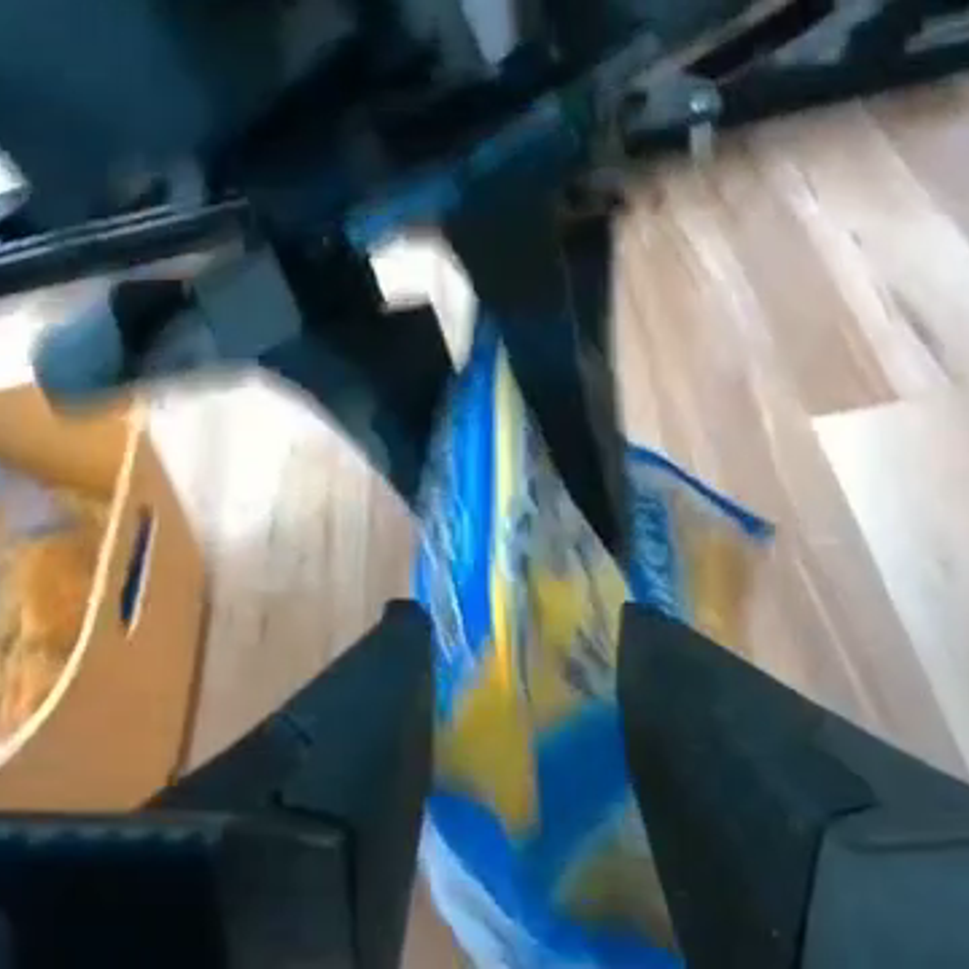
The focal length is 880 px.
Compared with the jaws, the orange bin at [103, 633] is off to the left.
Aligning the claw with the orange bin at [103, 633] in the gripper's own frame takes 10.3 centimetres to the left and 5.7 centimetres down.
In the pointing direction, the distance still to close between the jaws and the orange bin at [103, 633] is 10.4 centimetres.
